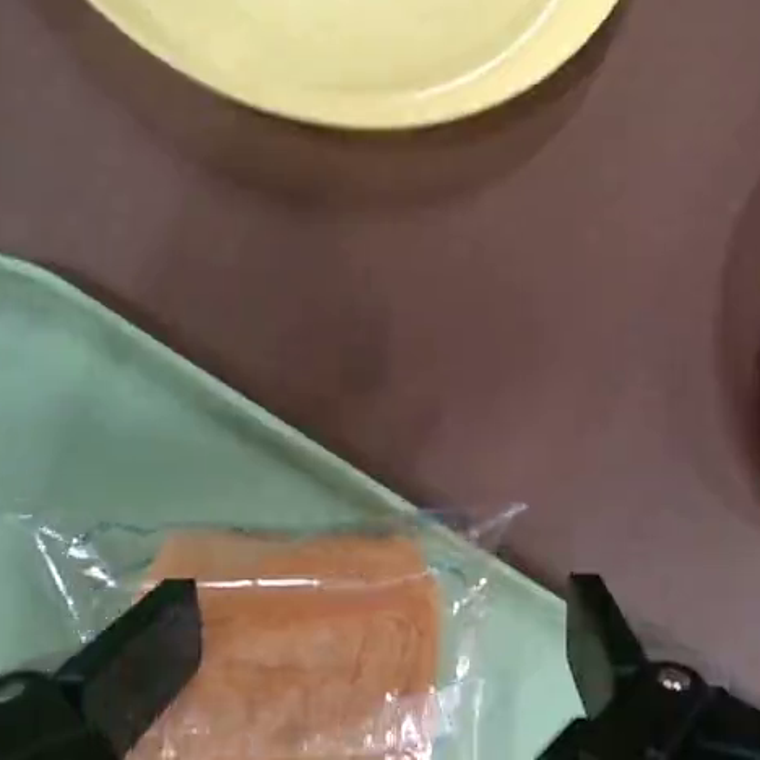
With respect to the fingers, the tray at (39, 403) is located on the left.
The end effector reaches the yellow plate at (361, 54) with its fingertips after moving 0.009 meters to the left, 0.140 meters up and 0.042 meters forward.
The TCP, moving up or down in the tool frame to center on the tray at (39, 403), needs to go 0.042 meters up.
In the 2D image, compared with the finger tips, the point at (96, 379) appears higher.
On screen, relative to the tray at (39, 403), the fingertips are lower.
